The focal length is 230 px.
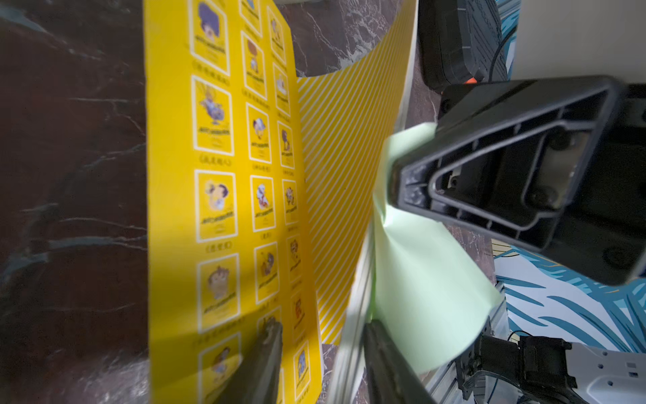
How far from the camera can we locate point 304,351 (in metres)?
0.12

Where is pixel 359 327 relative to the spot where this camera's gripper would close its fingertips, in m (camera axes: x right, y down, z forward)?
(0.014, -0.005, -0.008)

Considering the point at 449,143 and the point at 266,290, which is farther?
the point at 266,290

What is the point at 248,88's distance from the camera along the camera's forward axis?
0.340ft

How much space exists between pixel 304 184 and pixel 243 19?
0.09 metres

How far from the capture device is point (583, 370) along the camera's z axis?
0.32m

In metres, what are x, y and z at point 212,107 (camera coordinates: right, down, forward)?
(-0.040, -0.032, 0.082)

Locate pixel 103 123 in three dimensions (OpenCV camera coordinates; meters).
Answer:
(-0.119, -0.039, 0.123)

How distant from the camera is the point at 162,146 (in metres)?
0.07

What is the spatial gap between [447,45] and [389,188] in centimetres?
42.1

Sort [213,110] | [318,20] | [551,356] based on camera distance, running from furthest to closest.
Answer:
[551,356] → [318,20] → [213,110]

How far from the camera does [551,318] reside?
605 millimetres

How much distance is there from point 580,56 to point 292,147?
5.41 inches

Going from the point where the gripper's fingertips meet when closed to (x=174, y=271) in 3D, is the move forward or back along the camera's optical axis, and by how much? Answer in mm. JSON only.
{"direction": "back", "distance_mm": 30}

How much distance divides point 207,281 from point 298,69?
20.5cm

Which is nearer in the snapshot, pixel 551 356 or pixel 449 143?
pixel 449 143

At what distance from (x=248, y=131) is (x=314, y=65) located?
0.17m

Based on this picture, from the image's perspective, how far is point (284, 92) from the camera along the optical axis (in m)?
0.14

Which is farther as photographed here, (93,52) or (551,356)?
(551,356)

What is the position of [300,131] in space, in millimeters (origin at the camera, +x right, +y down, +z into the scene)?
(-15, -45, 155)

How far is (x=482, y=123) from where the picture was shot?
0.266 ft

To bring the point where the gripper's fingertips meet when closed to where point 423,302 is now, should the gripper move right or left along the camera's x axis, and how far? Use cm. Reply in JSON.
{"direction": "right", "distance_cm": 3.7}

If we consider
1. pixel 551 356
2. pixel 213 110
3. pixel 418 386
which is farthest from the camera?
pixel 551 356

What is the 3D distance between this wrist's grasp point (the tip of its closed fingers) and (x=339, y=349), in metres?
0.01

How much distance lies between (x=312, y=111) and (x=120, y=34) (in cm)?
11.8

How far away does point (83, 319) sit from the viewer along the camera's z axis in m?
0.11

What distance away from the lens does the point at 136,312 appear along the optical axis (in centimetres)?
12.4
